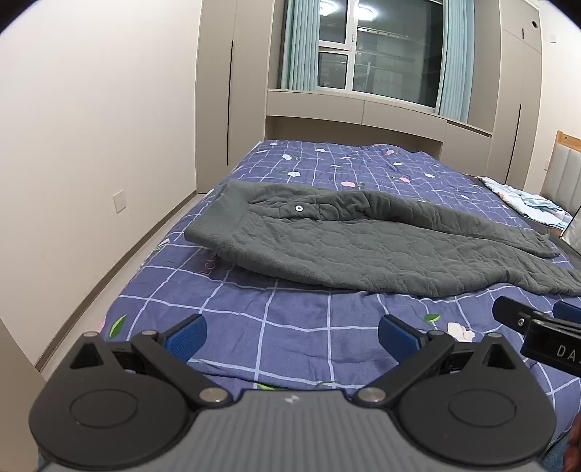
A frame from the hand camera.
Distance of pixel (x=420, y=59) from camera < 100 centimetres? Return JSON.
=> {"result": false}
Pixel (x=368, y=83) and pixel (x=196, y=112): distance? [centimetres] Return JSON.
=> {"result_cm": 162.1}
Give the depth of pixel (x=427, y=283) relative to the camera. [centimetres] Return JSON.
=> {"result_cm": 33.7}
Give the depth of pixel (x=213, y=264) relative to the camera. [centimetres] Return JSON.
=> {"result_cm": 35.7}
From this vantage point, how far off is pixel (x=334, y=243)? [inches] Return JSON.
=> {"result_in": 16.2}
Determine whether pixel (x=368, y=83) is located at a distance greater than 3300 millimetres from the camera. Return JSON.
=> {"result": false}
